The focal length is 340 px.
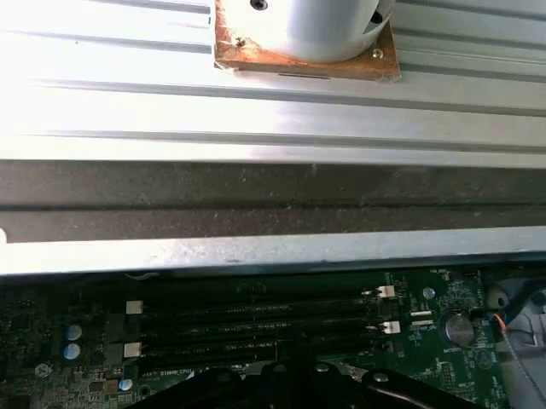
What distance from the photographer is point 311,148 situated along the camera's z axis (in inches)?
10.31

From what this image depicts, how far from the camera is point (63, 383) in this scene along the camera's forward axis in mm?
171

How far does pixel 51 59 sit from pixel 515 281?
38.8 cm

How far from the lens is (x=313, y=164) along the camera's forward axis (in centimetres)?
6.4

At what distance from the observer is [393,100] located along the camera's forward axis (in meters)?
0.29

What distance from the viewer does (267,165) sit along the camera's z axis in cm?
6.2

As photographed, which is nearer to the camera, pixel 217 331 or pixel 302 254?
pixel 302 254

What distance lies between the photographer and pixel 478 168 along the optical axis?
0.231 ft

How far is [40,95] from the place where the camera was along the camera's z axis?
0.24 meters

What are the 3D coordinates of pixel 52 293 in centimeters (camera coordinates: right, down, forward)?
(-12.0, 4.6, 18.2)

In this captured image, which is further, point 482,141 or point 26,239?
point 482,141

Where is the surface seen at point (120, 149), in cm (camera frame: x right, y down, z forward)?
(-10.7, -4.1, 23.5)

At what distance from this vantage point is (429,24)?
0.33m

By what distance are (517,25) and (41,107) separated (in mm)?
451

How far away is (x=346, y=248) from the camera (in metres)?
0.06

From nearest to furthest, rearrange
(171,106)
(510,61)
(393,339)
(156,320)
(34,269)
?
(34,269) < (156,320) < (393,339) < (171,106) < (510,61)

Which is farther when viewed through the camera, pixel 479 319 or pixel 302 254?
pixel 479 319

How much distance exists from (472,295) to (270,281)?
0.14m

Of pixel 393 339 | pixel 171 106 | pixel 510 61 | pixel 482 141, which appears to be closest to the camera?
pixel 393 339

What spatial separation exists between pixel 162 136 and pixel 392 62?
7.94 inches

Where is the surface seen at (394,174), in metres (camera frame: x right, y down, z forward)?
(0.024, -0.007, 0.066)

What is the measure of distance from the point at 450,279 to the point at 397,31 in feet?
0.76

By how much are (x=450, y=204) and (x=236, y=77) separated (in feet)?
0.76
